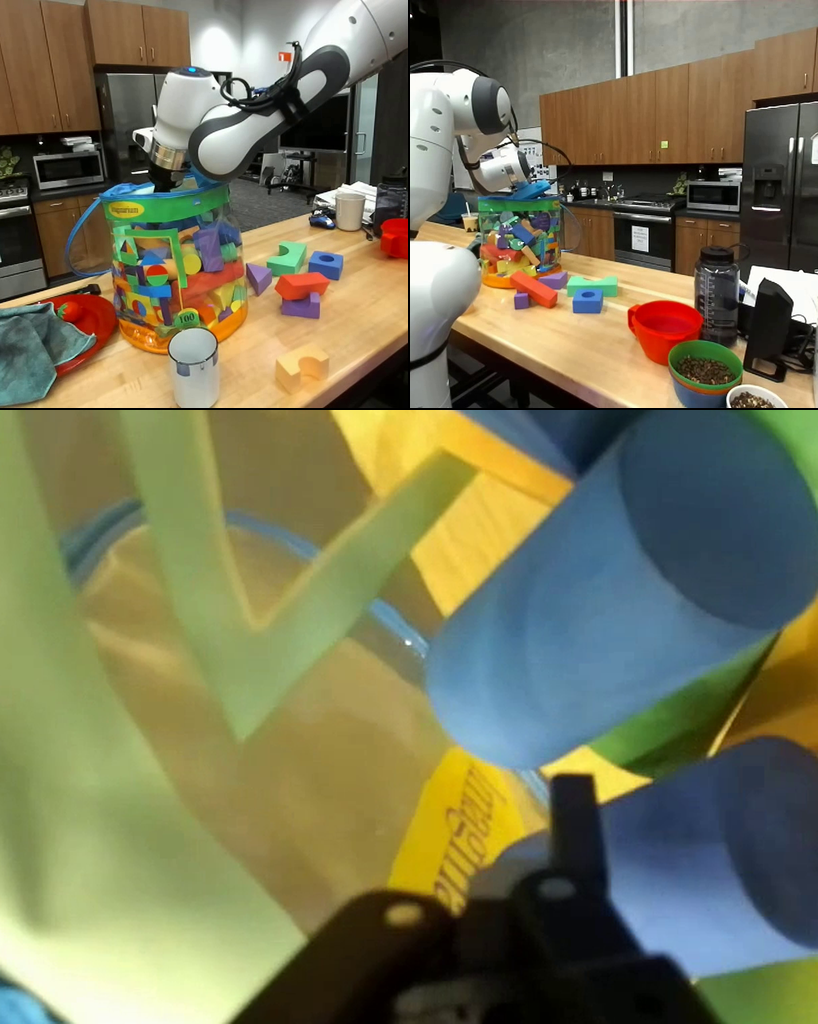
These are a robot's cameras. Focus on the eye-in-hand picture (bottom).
The image puts the dark blue cylinder at <691, 873> at a depth of 159 mm.
The camera is separated from the lighter blue cylinder at <589, 614> by 153 mm.
The camera depth at the surface at <699, 942> is 162 mm.
Seen from the camera, the surface at <131, 1012> lies at a depth of 151 mm.
